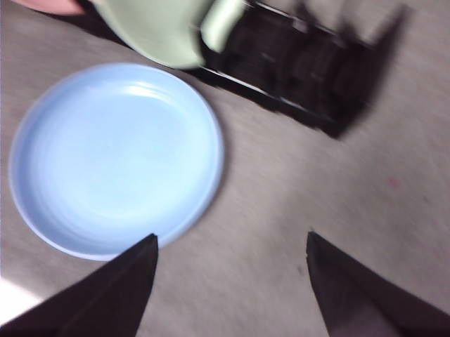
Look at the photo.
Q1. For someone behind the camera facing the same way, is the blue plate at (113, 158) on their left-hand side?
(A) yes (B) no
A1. A

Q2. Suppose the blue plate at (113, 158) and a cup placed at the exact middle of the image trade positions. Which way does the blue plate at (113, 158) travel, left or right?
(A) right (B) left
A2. A

